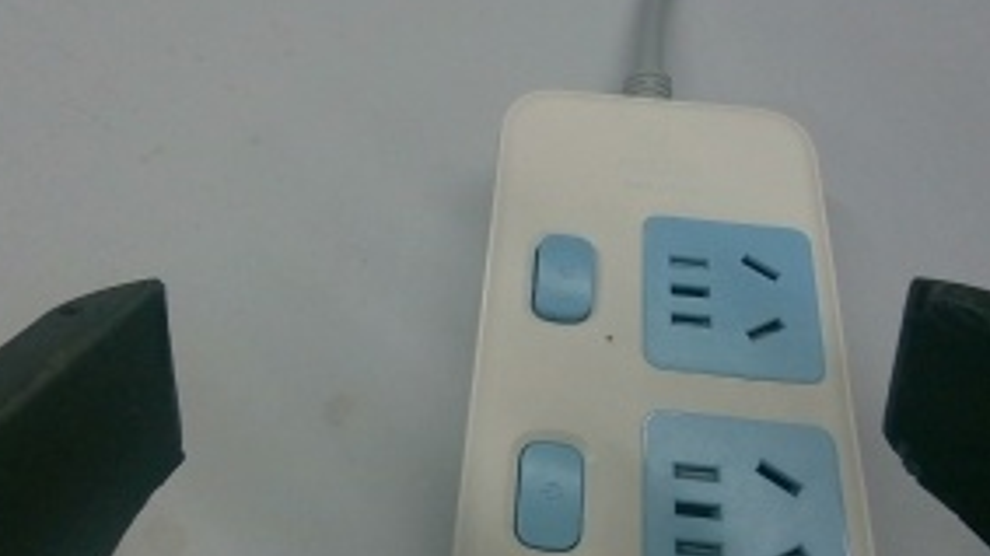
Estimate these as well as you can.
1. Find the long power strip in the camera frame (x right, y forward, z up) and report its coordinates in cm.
(3.5, 13.6, -2.9)
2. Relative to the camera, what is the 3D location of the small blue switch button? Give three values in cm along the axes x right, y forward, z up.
(1.9, 15.0, -0.2)
